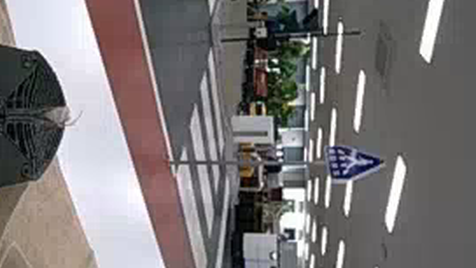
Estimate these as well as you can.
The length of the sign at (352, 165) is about 1.5 ft.
